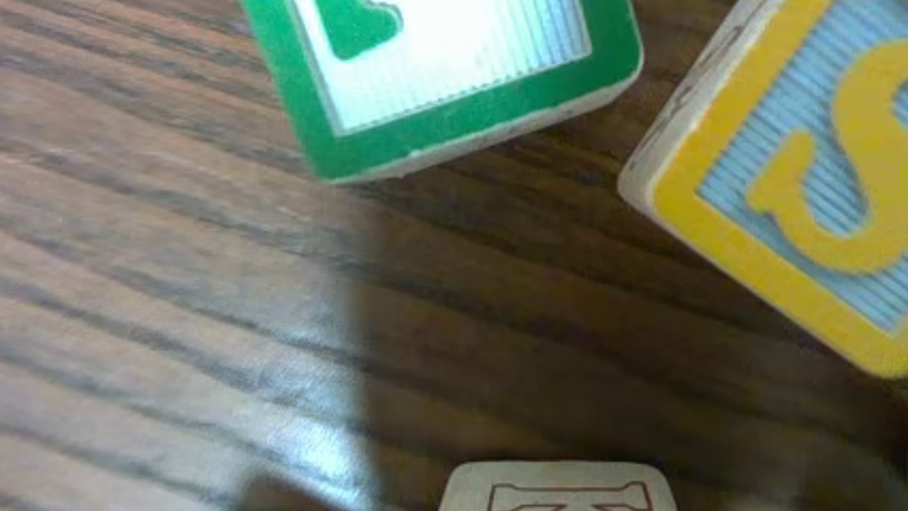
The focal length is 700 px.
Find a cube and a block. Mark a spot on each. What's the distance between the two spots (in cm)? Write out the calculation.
Cube: at (443, 48), depth ≈ 5.6 cm
Block: at (879, 129), depth ≈ 5.8 cm
Offset in the image plane ≈ 3.7 cm
Depth offset = 5.8 - 5.6 = 0.2 cm
Straight-line distance = √(offset in the image plane² + depth offset²) = √(3.7² + 0.2²) = 3.7 cm
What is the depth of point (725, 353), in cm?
9.4
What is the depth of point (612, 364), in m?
0.10
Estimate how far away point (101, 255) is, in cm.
9.2
